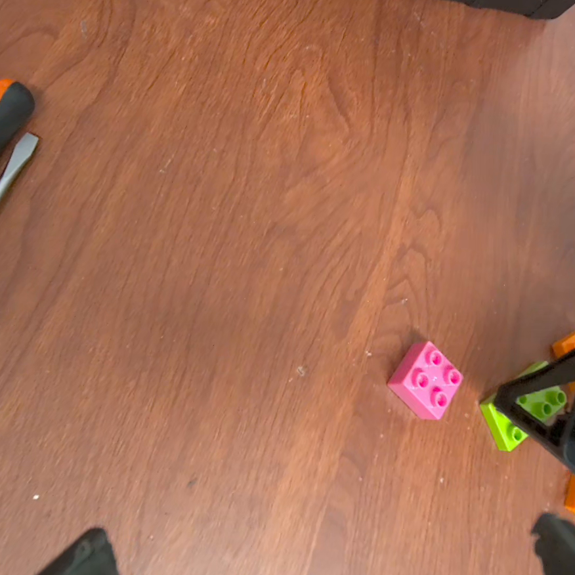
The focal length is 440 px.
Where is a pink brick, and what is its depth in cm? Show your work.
Location: (427, 381)
Edge pixels: (404, 358), (449, 403)
Size in pixels = √((449 - 404)² + (403 - 358)²) = 64 px
True size ≈ 3.7 cm
Distance from the camera = focal length · true size / size in pixels = 440 · 3.7 / 64 = 25.4 cm
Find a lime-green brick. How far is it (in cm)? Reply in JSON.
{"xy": [541, 402], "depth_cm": 29.2}
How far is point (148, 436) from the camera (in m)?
0.216
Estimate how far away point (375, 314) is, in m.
0.278
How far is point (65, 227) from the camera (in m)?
0.219
